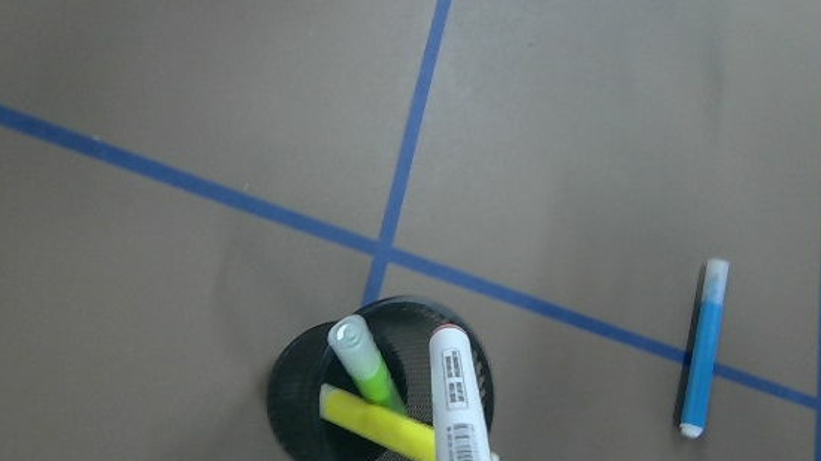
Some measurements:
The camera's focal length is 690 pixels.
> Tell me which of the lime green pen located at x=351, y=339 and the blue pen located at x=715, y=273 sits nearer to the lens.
The lime green pen
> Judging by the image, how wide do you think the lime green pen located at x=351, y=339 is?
1.8cm
